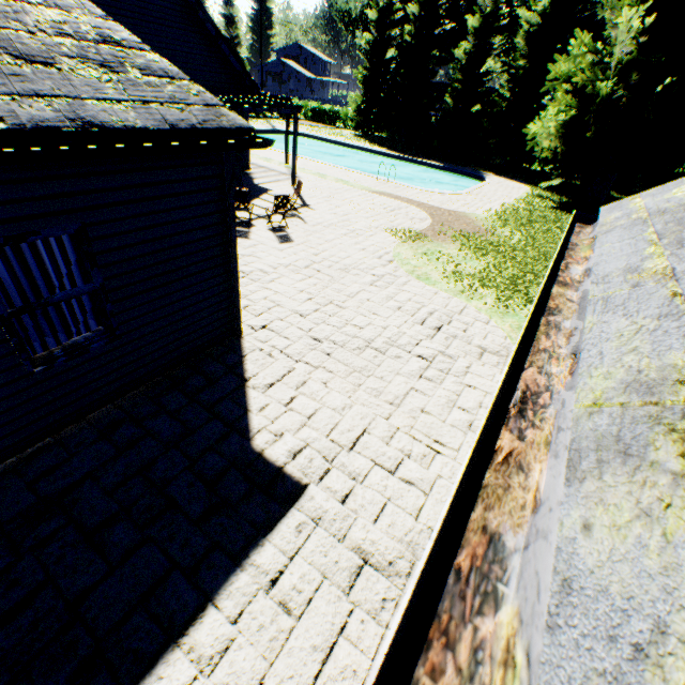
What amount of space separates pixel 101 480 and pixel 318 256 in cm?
765

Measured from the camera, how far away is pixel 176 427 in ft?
15.8

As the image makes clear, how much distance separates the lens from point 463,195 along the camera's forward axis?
1941cm

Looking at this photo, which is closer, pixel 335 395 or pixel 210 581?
pixel 210 581

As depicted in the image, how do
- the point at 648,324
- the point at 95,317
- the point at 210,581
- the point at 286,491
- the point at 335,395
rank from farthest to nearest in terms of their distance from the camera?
the point at 335,395
the point at 95,317
the point at 286,491
the point at 210,581
the point at 648,324

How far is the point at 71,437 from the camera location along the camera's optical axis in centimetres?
448

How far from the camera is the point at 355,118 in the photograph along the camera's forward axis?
3750cm

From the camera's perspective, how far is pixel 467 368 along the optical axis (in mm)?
6719

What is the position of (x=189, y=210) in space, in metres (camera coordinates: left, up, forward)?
(2.11, 1.83, 4.73)

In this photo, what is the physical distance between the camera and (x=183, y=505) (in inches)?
157

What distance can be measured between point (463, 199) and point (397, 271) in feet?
37.4

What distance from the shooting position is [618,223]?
2.55 m

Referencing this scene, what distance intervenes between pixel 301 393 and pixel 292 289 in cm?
349

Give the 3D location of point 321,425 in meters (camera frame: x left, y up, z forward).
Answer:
(0.31, -1.25, 5.16)

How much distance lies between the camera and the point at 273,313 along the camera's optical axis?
7.41m

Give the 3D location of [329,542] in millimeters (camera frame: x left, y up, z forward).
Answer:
(151, -2250, 3861)

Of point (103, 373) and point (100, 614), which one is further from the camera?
point (103, 373)

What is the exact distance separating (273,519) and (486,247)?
1191cm

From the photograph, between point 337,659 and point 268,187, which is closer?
point 337,659

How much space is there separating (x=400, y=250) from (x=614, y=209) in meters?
8.51

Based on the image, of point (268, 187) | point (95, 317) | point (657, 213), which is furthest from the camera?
point (268, 187)

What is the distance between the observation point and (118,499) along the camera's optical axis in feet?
12.9

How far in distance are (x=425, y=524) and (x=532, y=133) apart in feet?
85.6
